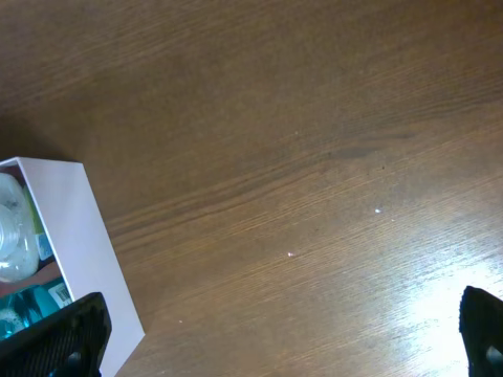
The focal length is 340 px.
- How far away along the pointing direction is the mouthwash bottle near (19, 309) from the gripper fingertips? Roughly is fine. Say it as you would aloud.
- Ten centimetres
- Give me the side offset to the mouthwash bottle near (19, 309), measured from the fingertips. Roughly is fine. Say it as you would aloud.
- Left by eighteen centimetres
